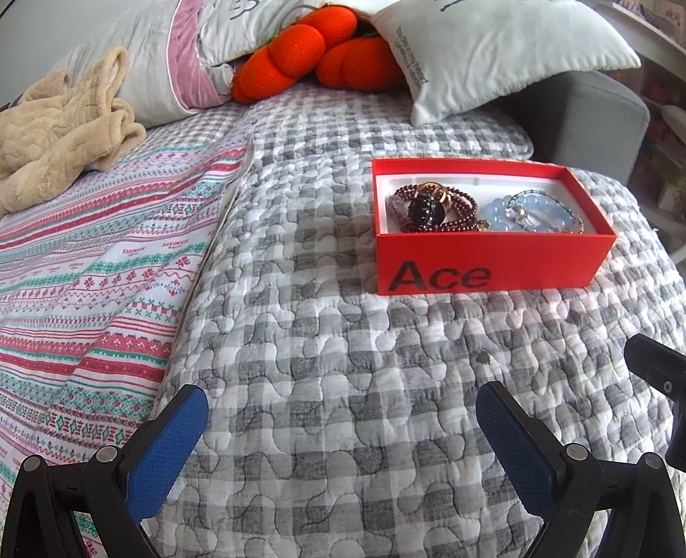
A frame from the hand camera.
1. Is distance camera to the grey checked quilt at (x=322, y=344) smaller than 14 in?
Yep.
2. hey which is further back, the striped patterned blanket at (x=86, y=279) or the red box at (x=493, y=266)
The striped patterned blanket.
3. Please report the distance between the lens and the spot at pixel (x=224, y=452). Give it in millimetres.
157 mm.
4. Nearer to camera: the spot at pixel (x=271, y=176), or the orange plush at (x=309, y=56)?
The spot at pixel (x=271, y=176).
